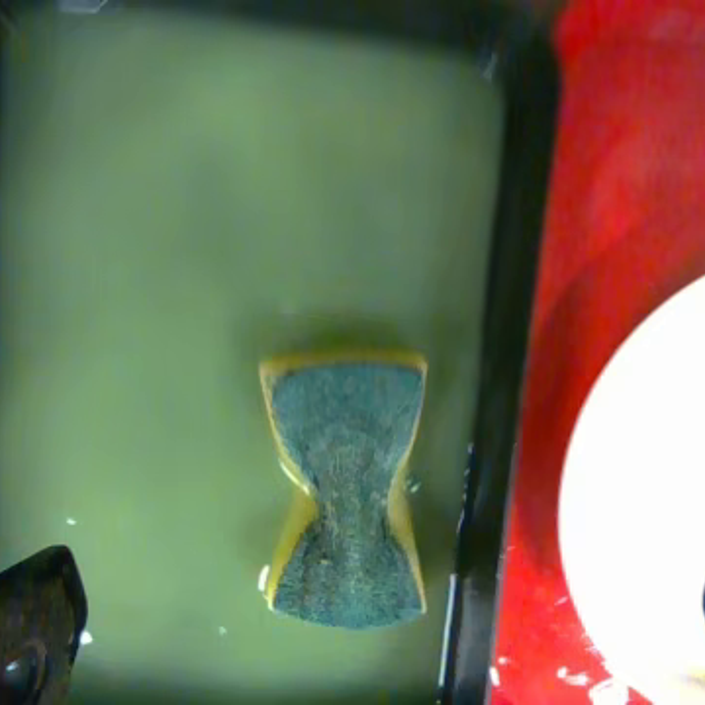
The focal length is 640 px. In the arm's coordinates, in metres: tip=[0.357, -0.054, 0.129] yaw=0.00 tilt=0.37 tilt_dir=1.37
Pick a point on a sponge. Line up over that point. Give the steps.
Sponge: pixel (345, 488)
Spot straight below the gripper: (370, 420)
Gap right in the image ~ -0.009 m
Gap up in the image ~ -0.023 m
Image right, in the arm's axes = (cos(yaw), sin(yaw)) = (cos(0.00), sin(0.00)) = (1.000, 0.000)
Image up, in the arm's axes = (-sin(yaw), cos(yaw)) = (0.000, 1.000)
Move = gap right * image right + gap up * image up = -0.009 * (1.000, 0.000) + (-0.023) * (0.000, 1.000) = (-0.009, -0.023) m
Goal = tip + move = (0.357, -0.054) + (-0.009, -0.023) = (0.348, -0.077) m
Distance to move = sqrt((-0.009)**2 + (-0.023)**2) = 0.025 m
Lined up before the move (within 0.02 m)? 0.025 >= 0.02, so no
